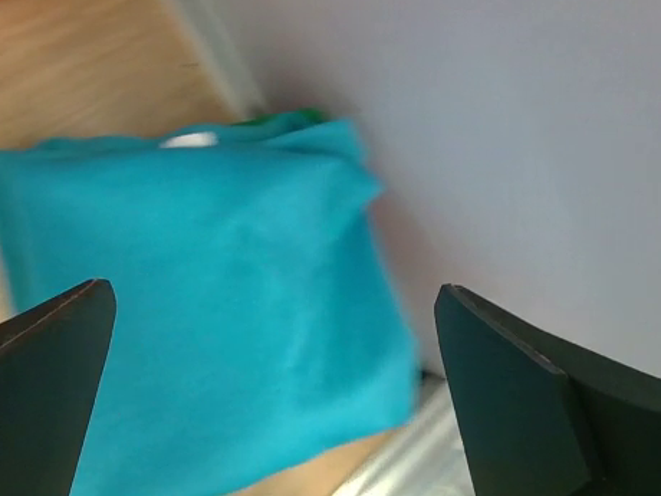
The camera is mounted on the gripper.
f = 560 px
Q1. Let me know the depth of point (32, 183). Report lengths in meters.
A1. around 0.268 meters

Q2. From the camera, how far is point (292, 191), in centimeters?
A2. around 34.5 centimeters

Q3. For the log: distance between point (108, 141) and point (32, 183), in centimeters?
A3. around 6.8 centimeters

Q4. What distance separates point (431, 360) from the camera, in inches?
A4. around 21.1 inches

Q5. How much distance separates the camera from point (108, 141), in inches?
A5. around 12.8 inches

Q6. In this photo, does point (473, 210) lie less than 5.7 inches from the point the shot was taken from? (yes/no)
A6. no

